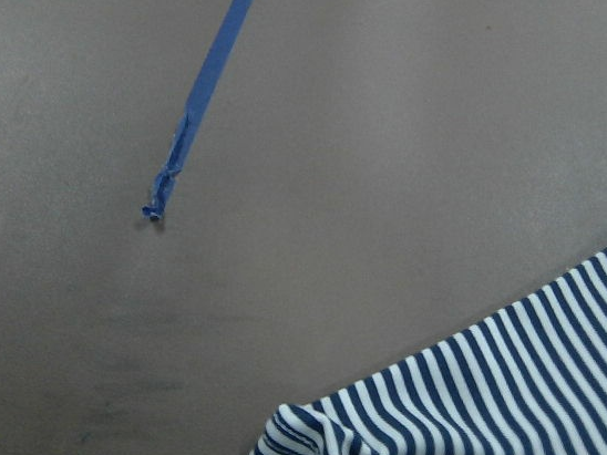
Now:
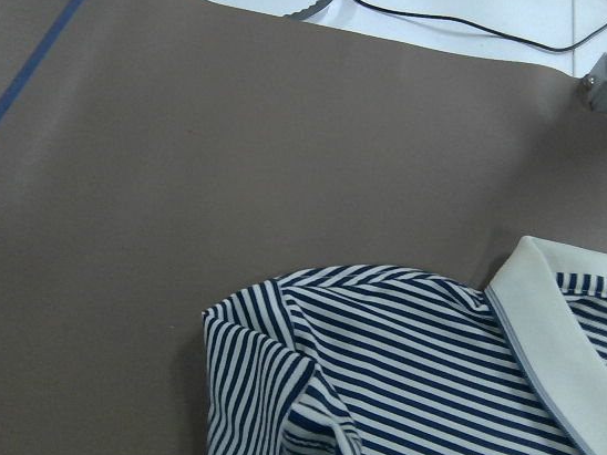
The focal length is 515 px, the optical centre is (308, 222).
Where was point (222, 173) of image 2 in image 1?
[547, 73]
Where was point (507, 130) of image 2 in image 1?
out of view
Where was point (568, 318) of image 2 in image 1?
out of view
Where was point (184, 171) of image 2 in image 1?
[497, 72]
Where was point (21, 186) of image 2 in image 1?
[294, 98]
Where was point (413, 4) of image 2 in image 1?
out of view
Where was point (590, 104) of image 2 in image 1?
out of view
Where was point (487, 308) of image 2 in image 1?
out of view
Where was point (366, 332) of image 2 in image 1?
out of view
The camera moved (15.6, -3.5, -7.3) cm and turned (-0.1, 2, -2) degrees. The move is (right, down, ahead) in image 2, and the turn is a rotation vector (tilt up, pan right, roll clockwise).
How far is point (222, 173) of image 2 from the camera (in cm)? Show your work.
Same point in image 1: (547, 73)
Lens distortion: small
Corrected for the turn = (547, 73) rotated by (0.1, -2, 2) degrees = (531, 82)
Disparity in x = 531 - 222 = 309 px
Pixels from centre = 531 - 308 = 223 px
Depth = (focal length × move right - pixels from centre × move ahead) / disparity = (515 × 15.6 - 223 × (-7.3)) / 309 = (8034 - (-1627.9)) / 309 = 9661.9 / 309 = 31.3 cm
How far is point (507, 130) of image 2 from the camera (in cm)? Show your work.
Same point in image 1: out of view, so can't triangulate
Depth by eye ≈ 33.8 cm
